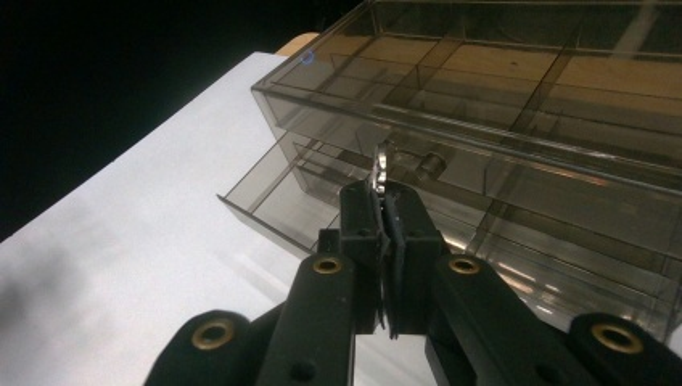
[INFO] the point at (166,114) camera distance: 54 centimeters
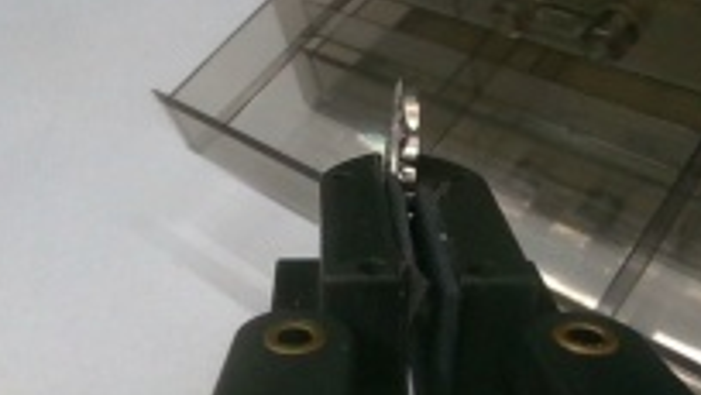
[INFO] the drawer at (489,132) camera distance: 25 centimeters
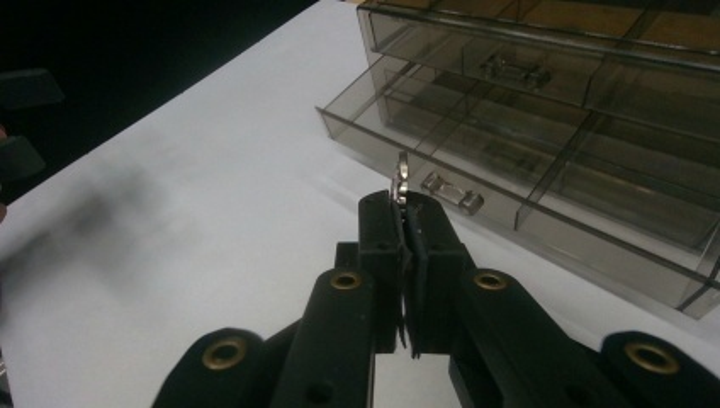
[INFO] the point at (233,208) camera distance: 31 centimeters
